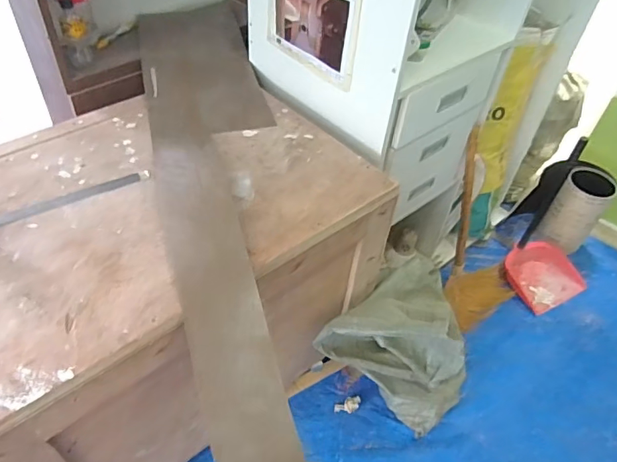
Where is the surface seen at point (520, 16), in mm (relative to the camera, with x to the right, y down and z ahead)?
(526, -535, 1239)

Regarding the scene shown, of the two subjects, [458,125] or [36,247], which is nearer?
[36,247]

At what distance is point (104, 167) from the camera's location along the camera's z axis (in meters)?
1.056

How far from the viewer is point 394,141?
3.859 ft

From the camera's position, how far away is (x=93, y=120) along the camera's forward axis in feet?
3.817

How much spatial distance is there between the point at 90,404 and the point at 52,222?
1.194 ft

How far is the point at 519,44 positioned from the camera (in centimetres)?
155.0

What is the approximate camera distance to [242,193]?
1001 millimetres

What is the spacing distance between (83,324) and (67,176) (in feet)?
1.317

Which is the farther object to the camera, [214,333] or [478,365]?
[478,365]

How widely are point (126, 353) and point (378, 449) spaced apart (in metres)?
0.907

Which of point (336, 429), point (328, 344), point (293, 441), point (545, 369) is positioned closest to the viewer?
point (293, 441)

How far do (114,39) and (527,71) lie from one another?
4.225ft

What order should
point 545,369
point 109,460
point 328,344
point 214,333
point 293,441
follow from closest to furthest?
point 293,441 → point 214,333 → point 109,460 → point 328,344 → point 545,369

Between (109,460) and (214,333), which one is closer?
(214,333)

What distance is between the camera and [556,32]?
162.2cm

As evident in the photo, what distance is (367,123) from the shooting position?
1.150 m

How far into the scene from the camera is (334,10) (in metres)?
1.067

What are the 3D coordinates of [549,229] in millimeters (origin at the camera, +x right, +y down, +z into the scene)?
(912, -6, 1883)

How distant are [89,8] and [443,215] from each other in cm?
126.8

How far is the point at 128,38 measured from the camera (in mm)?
1374

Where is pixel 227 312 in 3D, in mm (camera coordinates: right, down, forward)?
(-139, 140, 822)

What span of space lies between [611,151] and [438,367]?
1.273 meters
